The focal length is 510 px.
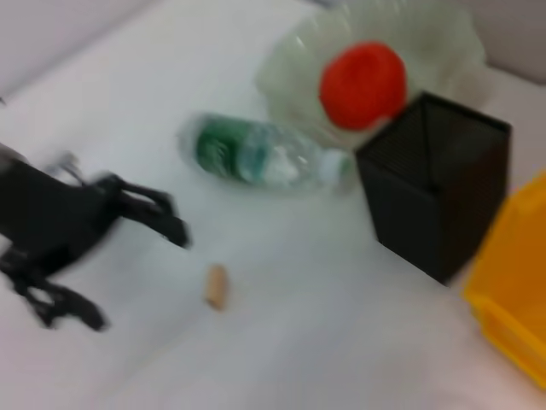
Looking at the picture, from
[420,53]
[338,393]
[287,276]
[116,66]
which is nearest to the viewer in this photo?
[338,393]

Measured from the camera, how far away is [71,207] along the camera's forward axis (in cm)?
36.4

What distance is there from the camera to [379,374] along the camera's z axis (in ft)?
1.193

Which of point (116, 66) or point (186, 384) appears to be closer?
point (186, 384)

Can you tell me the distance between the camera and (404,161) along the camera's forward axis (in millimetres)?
343

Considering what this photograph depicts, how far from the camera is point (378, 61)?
0.491 metres

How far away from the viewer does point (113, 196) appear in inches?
14.89

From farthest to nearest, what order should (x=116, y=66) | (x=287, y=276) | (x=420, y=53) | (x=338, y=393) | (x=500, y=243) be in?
1. (x=116, y=66)
2. (x=420, y=53)
3. (x=287, y=276)
4. (x=338, y=393)
5. (x=500, y=243)

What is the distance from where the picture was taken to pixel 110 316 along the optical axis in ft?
1.551

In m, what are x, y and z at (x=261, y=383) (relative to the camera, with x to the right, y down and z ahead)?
(-0.013, 0.132, 0.386)

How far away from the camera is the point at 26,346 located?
48.2cm

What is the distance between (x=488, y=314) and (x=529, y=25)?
29.1 cm

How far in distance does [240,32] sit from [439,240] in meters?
0.501

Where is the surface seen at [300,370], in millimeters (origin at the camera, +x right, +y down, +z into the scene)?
(16, 121, 383)

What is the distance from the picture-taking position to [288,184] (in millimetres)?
481

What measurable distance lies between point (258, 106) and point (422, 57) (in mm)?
191

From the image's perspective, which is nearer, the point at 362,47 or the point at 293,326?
the point at 293,326

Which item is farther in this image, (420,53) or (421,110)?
(420,53)

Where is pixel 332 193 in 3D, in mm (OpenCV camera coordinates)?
(50, -12, 485)

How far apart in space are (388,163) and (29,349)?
1.201ft

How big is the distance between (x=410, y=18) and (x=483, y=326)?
1.145 ft

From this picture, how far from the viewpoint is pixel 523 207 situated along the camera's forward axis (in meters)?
0.278

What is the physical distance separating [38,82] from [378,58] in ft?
1.885
